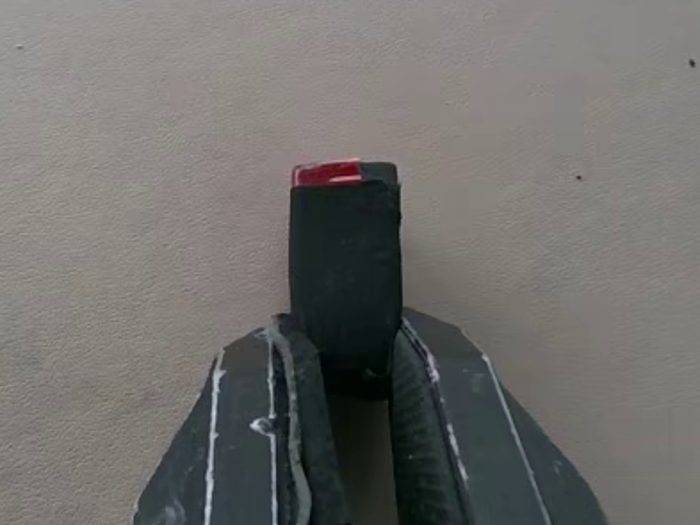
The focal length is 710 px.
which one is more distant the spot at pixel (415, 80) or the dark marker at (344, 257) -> The spot at pixel (415, 80)
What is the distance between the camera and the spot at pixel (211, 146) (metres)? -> Approximately 0.121 metres
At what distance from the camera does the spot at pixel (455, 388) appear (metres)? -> Approximately 0.075 metres
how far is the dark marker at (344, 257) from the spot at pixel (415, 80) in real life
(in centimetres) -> Approximately 5.1 centimetres
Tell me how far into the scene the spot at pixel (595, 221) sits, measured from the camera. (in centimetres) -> Approximately 12.4 centimetres
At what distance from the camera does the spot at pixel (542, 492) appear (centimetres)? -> Approximately 6.5 centimetres
